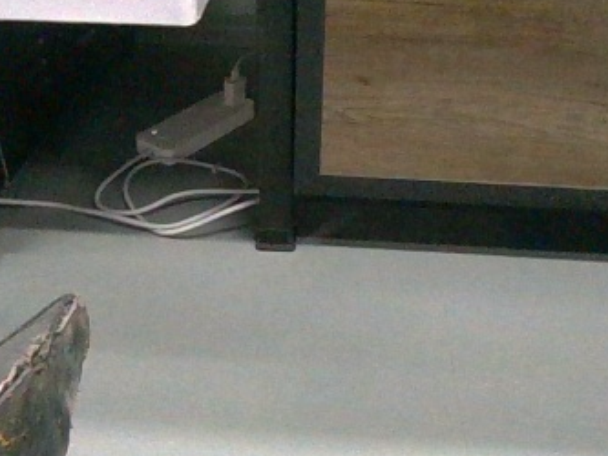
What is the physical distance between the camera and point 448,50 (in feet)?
2.561

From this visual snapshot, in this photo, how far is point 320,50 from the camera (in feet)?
2.570

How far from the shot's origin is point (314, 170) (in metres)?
0.882

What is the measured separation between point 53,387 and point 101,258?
87.5cm

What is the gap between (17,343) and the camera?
87 mm

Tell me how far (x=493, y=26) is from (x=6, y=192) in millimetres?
682

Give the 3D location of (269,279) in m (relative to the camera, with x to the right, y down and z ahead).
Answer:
(-0.042, 0.063, 0.907)

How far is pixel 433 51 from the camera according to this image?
0.783 meters

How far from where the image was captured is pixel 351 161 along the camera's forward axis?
2.879 ft

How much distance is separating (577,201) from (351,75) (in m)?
0.325

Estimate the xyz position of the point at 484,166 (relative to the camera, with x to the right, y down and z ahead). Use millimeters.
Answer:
(217, -74, 870)

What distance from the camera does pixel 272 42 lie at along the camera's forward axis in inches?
30.61

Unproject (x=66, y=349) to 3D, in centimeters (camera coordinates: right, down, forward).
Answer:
(-3.0, 1.5, 9.4)

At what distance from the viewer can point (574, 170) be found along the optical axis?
0.865 metres

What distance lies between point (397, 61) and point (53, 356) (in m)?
0.742

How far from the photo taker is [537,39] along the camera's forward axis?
76.5 centimetres

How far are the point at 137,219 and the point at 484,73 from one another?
0.483m
